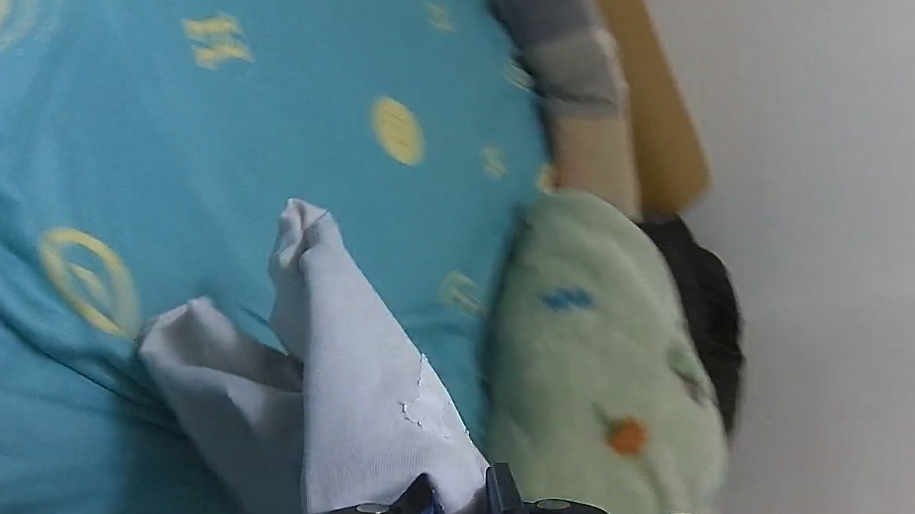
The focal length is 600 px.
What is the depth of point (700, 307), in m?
1.09
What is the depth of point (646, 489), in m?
0.56
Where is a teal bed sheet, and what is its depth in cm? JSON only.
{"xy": [83, 83], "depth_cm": 27.4}
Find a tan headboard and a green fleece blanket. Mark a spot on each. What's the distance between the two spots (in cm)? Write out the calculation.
Tan headboard: at (667, 148), depth ≈ 115.9 cm
Green fleece blanket: at (606, 414), depth ≈ 56.7 cm
Difference in the image plane ≈ 55.7 cm
Depth difference = 115.9 - 56.7 = 59.2 cm
Straight-line distance = sqrt(difference in the image plane^2 + depth difference^2) = sqrt(55.7^2 + 59.2^2) = 81.3 cm
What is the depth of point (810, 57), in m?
1.01
